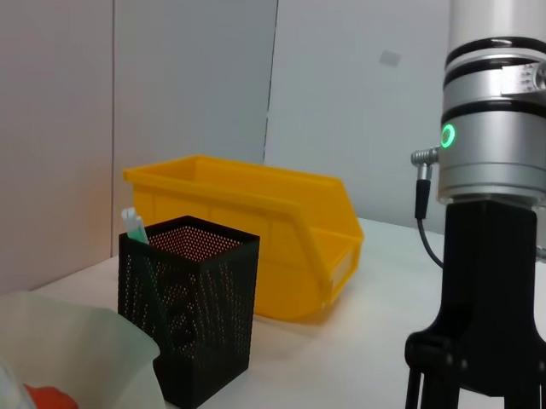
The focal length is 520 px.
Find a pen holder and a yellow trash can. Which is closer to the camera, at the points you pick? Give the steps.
Pen holder: pixel (186, 289), depth ≈ 33.4 cm
Yellow trash can: pixel (300, 213), depth ≈ 44.6 cm
Depths: 33.4 < 44.6
Closer: pen holder
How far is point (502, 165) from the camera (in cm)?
24.4
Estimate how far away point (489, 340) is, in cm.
23.5
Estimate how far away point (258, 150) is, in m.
0.93
